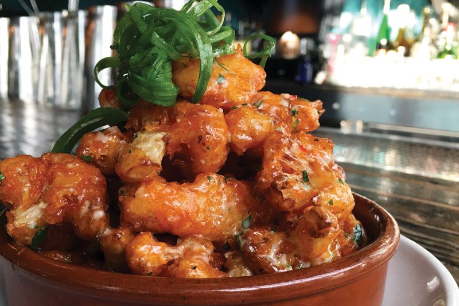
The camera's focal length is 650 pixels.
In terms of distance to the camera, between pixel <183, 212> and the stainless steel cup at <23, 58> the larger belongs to the stainless steel cup at <23, 58>.
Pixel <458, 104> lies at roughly 0.981 m from the camera.
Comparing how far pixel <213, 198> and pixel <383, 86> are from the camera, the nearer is pixel <213, 198>.
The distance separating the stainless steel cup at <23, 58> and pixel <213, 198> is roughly 0.913 m.
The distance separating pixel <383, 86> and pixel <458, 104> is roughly 0.124 m.
